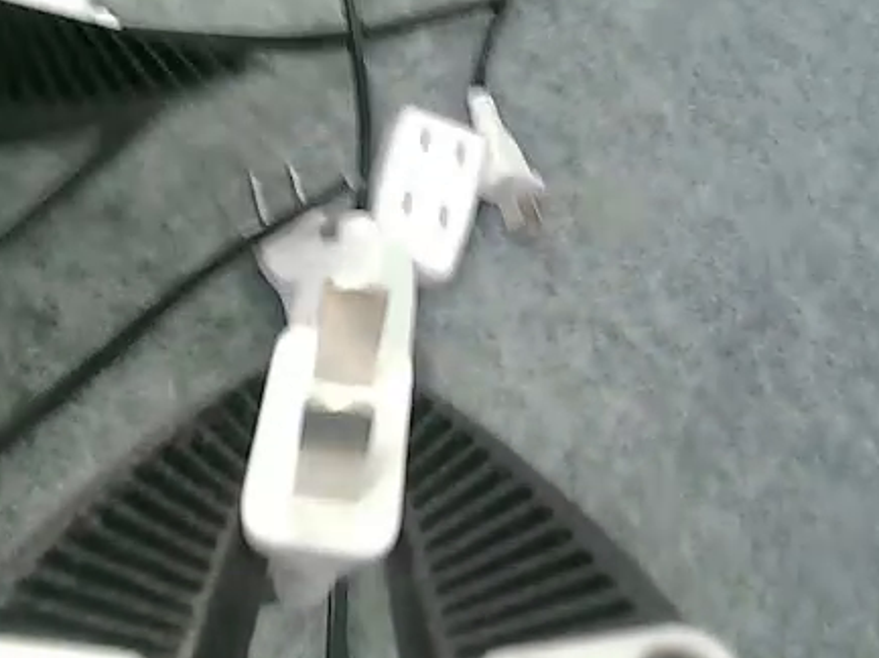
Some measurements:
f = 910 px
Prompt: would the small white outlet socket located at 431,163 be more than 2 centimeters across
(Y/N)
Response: Y.

